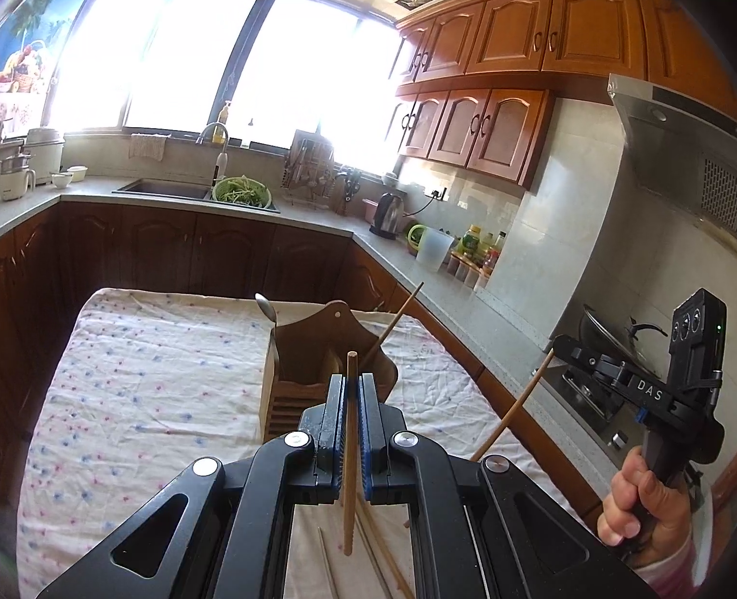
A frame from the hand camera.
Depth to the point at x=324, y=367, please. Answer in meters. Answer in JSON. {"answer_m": 0.351}
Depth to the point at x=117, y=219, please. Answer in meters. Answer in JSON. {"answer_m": 0.874}
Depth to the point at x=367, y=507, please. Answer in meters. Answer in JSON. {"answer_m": 0.297}
